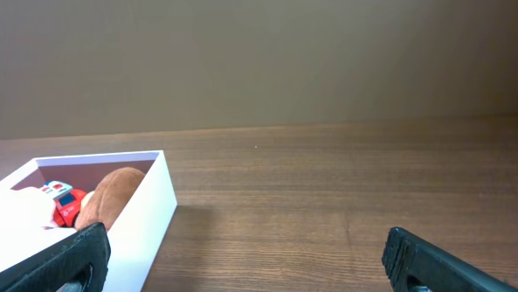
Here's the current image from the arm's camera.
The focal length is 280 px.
Along the direction of approach, how far does the brown plush at (x=115, y=190) lie ahead of the tips in inches? No need to be exact. Digits only.
Answer:
7
Which way must you shift to be aligned with the brown plush at (x=115, y=190): left or right?
Answer:
left
